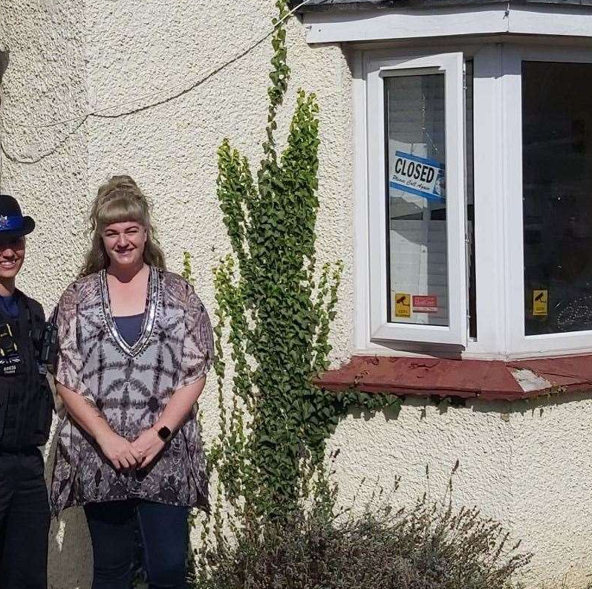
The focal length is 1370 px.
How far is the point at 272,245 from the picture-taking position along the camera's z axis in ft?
19.9

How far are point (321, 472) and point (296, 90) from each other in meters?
1.73

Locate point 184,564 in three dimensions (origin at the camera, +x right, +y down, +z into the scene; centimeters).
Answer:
(-41, 99, 505)

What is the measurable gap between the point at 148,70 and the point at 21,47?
67 cm

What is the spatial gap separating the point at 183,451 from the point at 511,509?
1715 mm

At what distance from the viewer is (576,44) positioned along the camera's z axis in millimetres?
6365

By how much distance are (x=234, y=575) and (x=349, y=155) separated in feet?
6.47

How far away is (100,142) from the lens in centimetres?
559

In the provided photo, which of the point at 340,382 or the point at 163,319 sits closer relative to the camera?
the point at 163,319

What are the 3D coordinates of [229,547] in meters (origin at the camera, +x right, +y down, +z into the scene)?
(-0.29, 1.10, 6.00)

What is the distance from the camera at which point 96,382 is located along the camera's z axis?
4956 millimetres

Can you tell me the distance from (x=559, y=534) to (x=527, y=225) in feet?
4.56

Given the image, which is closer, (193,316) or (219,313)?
(193,316)

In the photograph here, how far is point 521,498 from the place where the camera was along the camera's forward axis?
6042mm

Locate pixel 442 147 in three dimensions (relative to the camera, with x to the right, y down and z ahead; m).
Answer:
(0.67, -0.67, 6.26)

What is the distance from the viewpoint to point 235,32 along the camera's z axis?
5979 millimetres

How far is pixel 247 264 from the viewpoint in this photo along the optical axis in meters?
6.06

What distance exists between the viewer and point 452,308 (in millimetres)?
6207

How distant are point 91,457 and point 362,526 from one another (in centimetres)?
135

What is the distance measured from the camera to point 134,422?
195 inches
